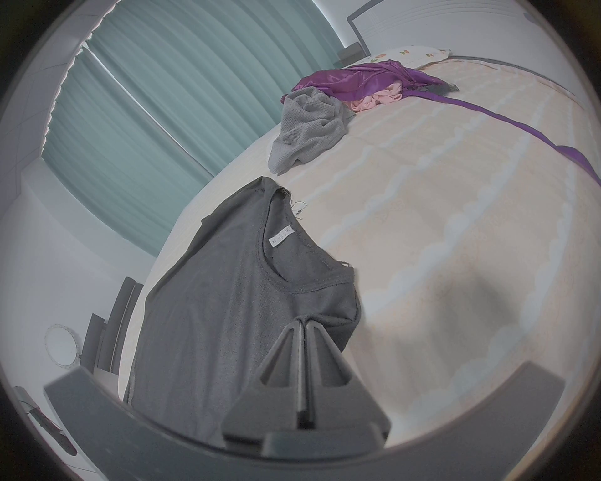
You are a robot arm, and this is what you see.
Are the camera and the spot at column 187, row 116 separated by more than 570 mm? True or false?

True

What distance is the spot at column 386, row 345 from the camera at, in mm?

86 mm

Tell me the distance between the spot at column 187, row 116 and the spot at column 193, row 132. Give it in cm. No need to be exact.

16 cm

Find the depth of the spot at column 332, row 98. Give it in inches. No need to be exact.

12 in

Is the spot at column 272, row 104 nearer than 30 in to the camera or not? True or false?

False

